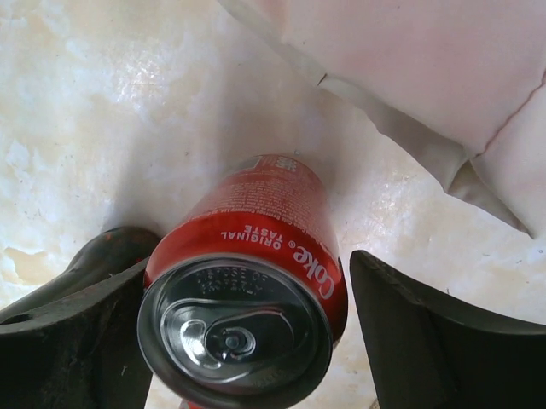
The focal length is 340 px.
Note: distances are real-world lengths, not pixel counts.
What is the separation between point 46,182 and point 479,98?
233 mm

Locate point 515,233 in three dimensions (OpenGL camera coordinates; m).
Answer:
(0.140, -0.015, -0.191)

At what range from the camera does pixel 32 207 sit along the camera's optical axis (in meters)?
0.216

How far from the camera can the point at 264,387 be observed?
0.097m

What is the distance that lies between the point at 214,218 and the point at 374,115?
5.9 cm

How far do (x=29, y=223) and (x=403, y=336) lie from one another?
0.784 ft

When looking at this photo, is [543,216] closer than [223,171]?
Yes

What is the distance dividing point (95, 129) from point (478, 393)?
0.211 m

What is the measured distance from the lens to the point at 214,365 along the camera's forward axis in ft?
0.313

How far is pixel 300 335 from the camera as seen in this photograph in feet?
0.296

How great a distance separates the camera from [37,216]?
8.57 inches

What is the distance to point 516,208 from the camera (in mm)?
87

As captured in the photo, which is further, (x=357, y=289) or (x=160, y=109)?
(x=160, y=109)

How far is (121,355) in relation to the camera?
0.088 meters

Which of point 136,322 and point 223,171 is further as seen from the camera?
point 223,171

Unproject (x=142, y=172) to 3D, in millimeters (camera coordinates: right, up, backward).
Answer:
(-78, 21, -201)

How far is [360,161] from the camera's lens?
18.6 cm

